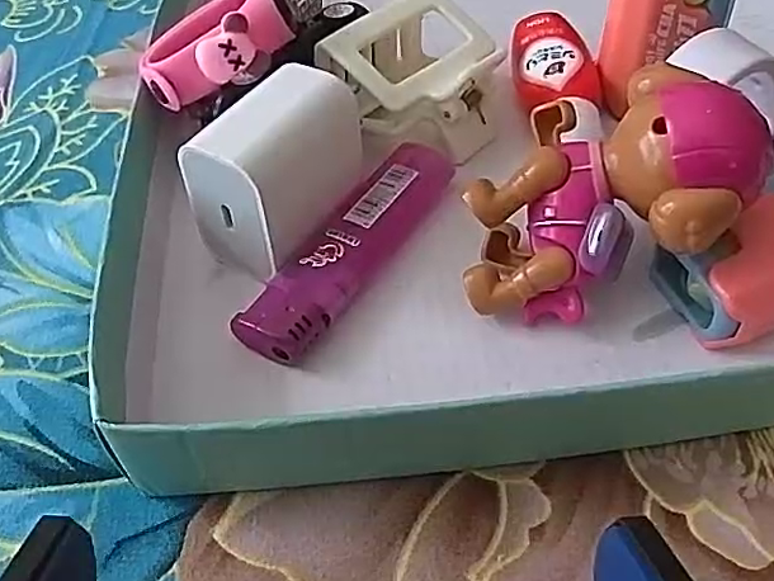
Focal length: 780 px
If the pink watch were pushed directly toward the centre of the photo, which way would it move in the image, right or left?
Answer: Right.
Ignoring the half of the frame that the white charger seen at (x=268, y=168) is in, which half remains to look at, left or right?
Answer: Right.
